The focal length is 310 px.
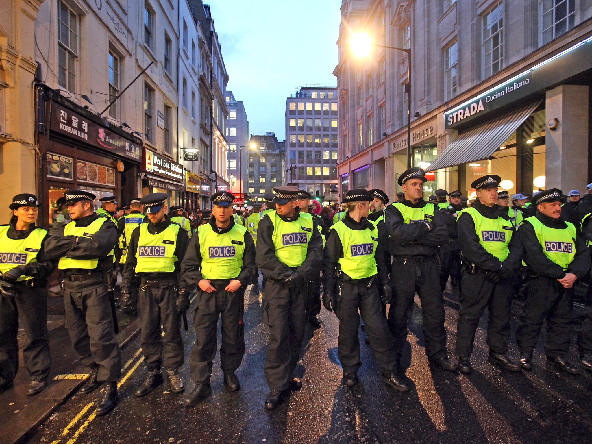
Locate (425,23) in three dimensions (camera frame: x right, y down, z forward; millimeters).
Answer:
(7141, -10890, 17281)

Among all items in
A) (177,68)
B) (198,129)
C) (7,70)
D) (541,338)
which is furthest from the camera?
(198,129)

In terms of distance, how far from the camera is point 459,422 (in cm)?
277

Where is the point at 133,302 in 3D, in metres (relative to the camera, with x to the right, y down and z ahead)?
(-2.10, 1.04, 4.06)

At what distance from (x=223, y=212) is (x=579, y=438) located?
146 inches

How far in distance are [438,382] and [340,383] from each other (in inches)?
41.7

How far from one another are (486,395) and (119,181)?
41.5ft

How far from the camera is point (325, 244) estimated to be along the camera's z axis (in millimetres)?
3729

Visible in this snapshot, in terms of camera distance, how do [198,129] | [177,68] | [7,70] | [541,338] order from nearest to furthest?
1. [541,338]
2. [7,70]
3. [177,68]
4. [198,129]

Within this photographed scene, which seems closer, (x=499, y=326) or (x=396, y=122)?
(x=499, y=326)

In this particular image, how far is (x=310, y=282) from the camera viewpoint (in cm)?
364

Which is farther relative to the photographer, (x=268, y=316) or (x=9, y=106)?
(x=9, y=106)

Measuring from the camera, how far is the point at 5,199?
6.43 meters

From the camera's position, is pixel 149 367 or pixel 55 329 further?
pixel 55 329

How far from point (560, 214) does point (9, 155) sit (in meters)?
9.54

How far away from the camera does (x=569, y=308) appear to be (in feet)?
12.0

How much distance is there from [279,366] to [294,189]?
188 cm

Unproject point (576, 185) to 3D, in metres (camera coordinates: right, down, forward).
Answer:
(8.41, -1.10, 9.42)

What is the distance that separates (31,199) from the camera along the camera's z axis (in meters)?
3.48

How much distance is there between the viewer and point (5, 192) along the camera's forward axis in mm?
6414

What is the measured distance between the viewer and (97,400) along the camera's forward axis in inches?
129

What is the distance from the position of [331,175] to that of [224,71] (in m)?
30.4

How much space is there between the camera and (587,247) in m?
3.75
